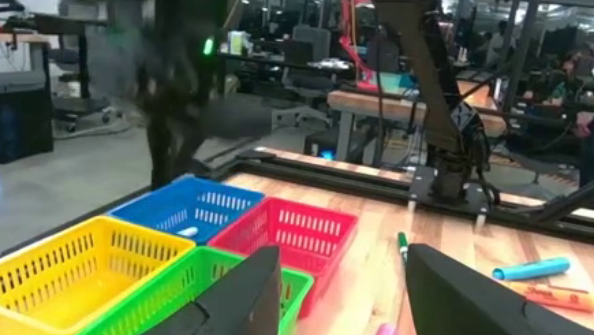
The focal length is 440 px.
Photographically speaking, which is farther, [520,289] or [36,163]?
[36,163]

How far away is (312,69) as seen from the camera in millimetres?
3629

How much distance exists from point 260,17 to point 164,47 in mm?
4139

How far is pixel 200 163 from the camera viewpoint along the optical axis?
0.697 metres

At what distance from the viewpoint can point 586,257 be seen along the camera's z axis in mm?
593

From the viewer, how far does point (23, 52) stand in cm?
356.7

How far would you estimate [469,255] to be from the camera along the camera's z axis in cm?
56.7

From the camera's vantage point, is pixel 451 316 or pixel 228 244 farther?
pixel 228 244

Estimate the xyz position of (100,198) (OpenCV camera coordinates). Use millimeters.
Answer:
(-1201, 194, 2721)

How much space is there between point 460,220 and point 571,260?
15.8 centimetres

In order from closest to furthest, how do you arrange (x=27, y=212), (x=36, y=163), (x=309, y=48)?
(x=27, y=212)
(x=36, y=163)
(x=309, y=48)

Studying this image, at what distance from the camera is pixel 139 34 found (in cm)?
35.3

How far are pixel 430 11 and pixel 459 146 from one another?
224 millimetres

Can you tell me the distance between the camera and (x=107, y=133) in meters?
4.157

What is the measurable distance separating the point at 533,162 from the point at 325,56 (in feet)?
6.254

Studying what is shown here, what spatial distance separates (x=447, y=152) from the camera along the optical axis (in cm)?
68.0

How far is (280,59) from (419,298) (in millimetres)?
3836

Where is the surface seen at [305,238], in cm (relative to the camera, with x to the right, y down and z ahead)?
(1.0, 8.5, 52.5)

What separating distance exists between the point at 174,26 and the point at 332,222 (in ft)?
0.885

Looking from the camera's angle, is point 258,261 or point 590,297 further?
point 590,297

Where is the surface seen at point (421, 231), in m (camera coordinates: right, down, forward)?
(0.177, 0.092, 0.621)

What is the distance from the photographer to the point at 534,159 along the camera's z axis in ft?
7.440

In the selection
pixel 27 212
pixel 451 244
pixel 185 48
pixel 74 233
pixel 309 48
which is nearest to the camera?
pixel 185 48
